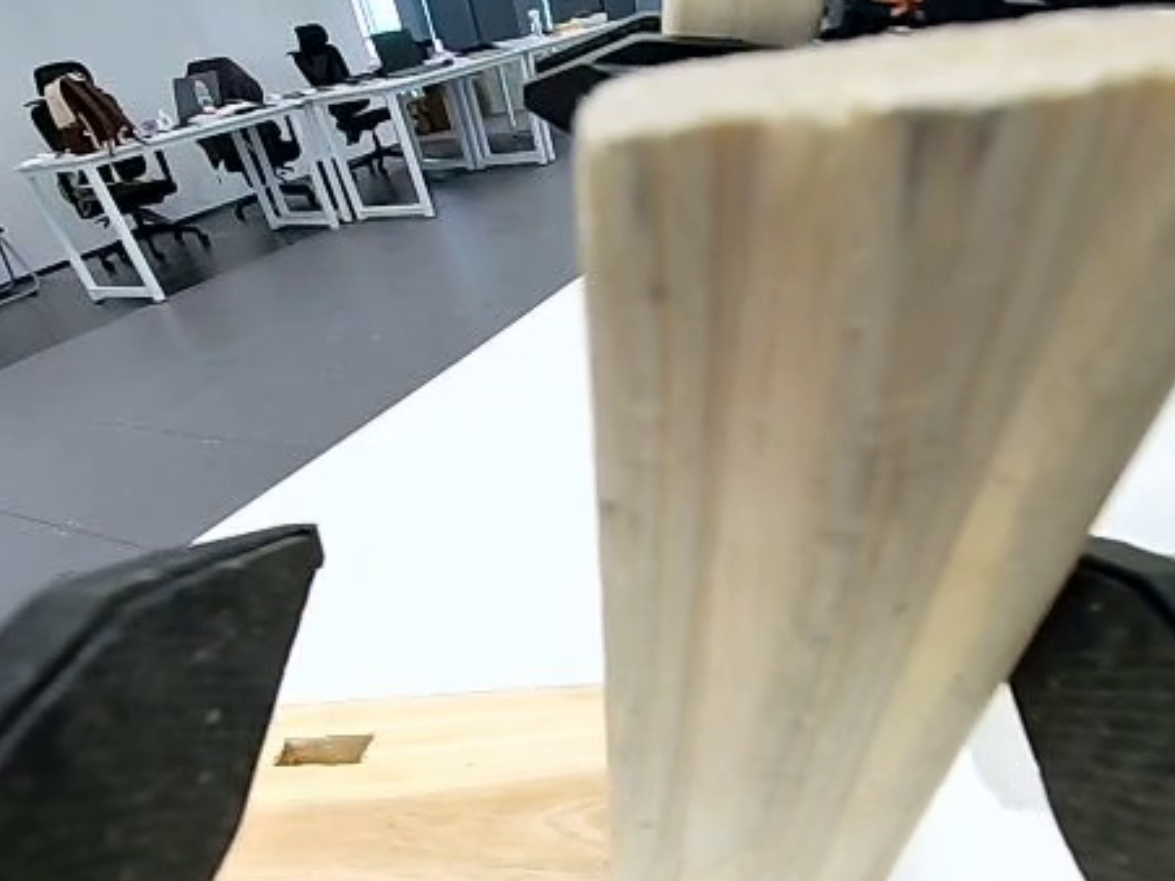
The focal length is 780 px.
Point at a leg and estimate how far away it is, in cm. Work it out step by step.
Pixel: (884, 546)
Opposite edges: (587, 320), (1057, 591)
Span in pixels = sqrt((1057 - 587)**2 + (591 - 320)**2) = 543 px
Actual span ~ 4.5 cm
Depth = focal length * actual span / span in pixels = 780 * 4.5 / 543 = 6.5 cm
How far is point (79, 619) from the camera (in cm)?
6.4
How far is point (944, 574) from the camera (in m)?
0.065
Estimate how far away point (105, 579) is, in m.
0.070
